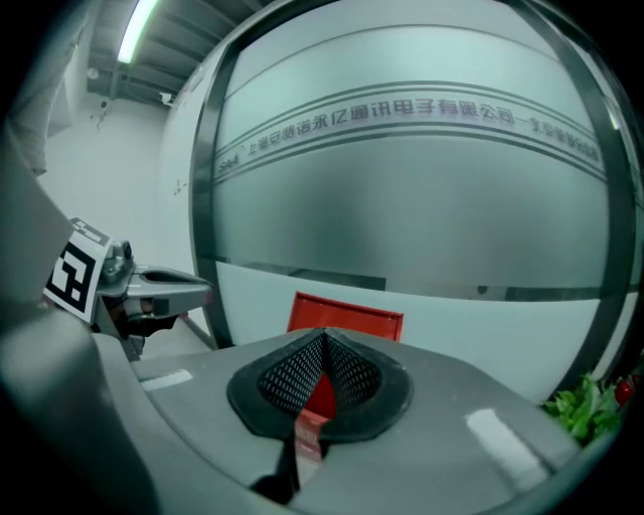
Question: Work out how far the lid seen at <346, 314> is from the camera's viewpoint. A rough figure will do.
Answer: 468 mm

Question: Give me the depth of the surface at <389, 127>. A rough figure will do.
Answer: 339 mm

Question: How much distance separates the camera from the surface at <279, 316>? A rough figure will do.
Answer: 643 mm

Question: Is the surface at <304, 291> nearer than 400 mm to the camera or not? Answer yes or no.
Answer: No

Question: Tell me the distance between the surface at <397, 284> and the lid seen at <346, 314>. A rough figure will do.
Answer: 186 mm

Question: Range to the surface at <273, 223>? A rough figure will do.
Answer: 566 mm

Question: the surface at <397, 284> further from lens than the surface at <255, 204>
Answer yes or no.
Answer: No

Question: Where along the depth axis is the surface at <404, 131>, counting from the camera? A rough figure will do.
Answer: 327 mm

